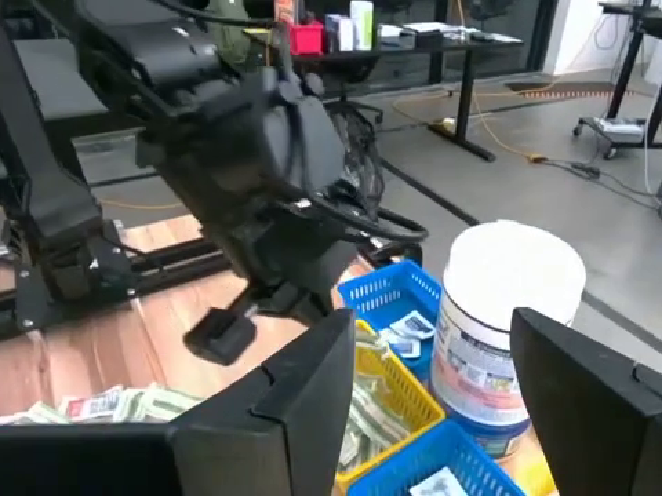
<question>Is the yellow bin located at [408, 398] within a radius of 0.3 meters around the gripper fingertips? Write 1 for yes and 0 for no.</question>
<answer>0</answer>
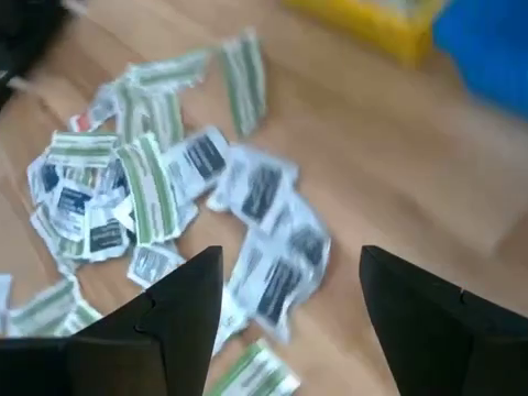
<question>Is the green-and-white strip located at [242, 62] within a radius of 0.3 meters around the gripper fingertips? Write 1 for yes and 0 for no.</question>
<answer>1</answer>
